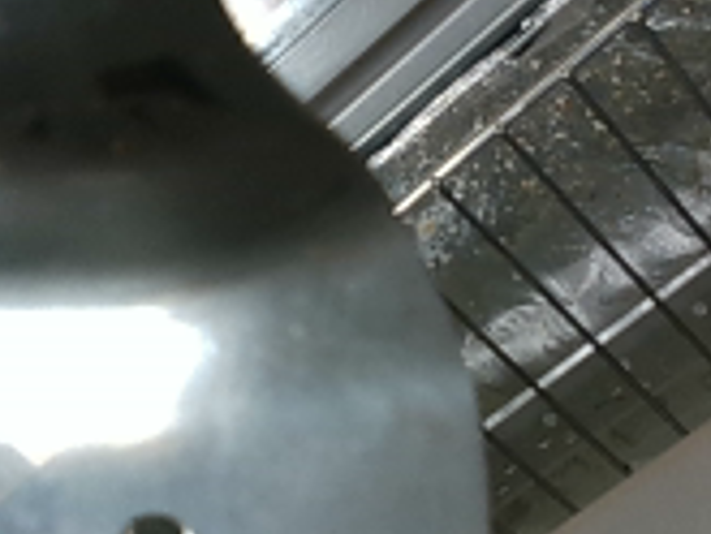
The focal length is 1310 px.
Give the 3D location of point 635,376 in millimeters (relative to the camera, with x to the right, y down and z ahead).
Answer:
(81, 32, 382)

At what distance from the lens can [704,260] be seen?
36.4 cm

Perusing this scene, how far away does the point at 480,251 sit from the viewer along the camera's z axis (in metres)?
0.348

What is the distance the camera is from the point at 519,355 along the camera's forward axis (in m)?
0.370

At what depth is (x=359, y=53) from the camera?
33.9cm

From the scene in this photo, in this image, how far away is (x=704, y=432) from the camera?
0.715 feet

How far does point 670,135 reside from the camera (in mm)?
342

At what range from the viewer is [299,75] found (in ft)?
1.121

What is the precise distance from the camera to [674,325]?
0.374m

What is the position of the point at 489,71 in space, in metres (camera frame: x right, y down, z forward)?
(0.033, -0.048, 0.327)

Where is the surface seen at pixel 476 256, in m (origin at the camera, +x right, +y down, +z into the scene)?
(0.032, -0.003, 0.348)

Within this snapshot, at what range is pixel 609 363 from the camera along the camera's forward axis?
0.377 m

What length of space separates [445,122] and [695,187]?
0.237 feet
